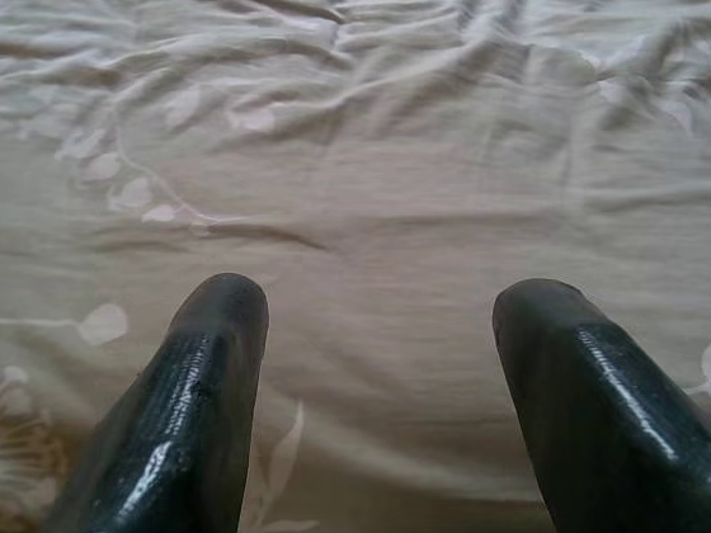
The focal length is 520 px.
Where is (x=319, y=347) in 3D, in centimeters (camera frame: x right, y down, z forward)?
(-1.7, 3.7, 23.8)

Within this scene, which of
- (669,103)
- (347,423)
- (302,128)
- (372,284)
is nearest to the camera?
(347,423)

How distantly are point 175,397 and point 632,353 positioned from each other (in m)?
0.059

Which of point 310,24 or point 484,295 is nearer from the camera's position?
point 484,295

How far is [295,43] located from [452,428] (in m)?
0.267

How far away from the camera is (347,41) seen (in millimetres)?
355

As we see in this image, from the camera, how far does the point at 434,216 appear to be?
28.3cm

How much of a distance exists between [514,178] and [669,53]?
18.3 cm

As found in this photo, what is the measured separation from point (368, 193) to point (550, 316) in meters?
0.212

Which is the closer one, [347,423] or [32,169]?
[347,423]

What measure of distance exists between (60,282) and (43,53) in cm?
17.2

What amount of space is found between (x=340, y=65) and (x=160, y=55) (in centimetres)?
11.7

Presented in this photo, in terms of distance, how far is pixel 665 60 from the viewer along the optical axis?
0.370 m

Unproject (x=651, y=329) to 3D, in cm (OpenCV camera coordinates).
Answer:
(14.9, 3.2, 25.8)

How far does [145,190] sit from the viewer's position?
272 millimetres

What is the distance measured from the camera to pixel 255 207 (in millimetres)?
274

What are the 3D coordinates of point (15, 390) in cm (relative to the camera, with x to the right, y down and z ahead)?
(-14.8, 5.4, 21.7)

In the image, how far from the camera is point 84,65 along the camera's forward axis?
1.041 ft

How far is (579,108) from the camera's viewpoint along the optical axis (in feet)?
1.117

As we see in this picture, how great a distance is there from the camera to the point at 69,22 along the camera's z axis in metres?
0.337

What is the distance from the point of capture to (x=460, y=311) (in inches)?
9.99

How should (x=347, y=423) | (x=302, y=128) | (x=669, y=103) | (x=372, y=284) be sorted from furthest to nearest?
(x=669, y=103), (x=302, y=128), (x=372, y=284), (x=347, y=423)

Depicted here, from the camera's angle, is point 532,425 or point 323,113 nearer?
point 532,425
